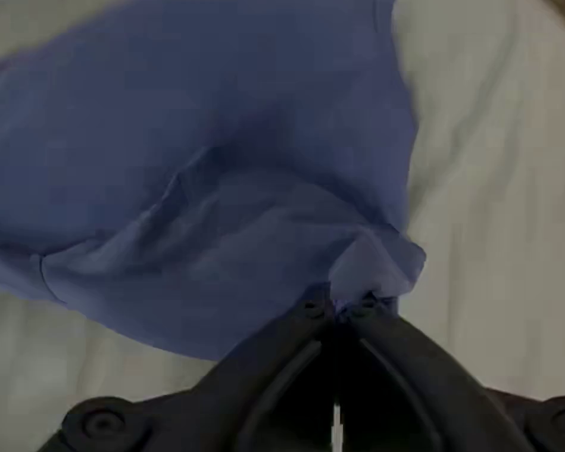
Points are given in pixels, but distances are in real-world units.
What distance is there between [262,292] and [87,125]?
0.166m

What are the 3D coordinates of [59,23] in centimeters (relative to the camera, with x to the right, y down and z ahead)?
(-29.9, -23.1, 32.0)

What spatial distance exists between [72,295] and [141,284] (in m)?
0.049

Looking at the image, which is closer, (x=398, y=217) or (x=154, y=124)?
(x=398, y=217)

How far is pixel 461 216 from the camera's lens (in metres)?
0.152

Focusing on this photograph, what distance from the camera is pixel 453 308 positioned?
14.1 cm

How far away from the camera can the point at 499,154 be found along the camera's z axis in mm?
156

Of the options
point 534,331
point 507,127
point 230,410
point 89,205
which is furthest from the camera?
point 89,205

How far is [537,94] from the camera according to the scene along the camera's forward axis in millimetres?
160

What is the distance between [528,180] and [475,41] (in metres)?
0.110

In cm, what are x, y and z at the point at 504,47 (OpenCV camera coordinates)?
(15.4, -11.9, 17.5)

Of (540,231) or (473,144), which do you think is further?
(473,144)

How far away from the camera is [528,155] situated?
0.152 metres

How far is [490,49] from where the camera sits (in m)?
0.177

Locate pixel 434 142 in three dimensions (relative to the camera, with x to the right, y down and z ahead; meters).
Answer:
(0.083, -0.044, 0.168)

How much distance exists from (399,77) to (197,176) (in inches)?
5.36

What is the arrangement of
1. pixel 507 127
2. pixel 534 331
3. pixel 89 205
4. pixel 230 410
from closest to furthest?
pixel 230 410 → pixel 534 331 → pixel 507 127 → pixel 89 205

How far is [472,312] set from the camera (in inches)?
5.44

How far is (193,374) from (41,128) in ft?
0.661

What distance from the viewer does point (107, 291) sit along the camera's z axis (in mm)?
173

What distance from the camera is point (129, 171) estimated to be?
0.191 metres

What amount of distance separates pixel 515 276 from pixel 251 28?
9.16 inches
